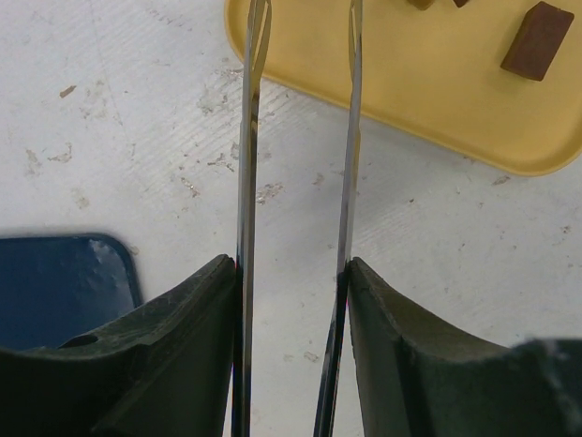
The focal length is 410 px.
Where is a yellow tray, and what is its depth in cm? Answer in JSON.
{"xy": [440, 92], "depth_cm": 23.9}
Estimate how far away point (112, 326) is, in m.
0.084
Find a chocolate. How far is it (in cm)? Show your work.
Location: (547, 20)
Edges: (518, 31), (557, 50)
Span in the image = √((557 − 518)² + (50 − 31)²) = 43 px
Actual span ≈ 2.3 cm
Depth = focal length × actual span / span in the image = 410 × 2.3 / 43 = 21.9 cm
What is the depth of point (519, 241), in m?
0.261
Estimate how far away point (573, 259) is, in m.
0.262
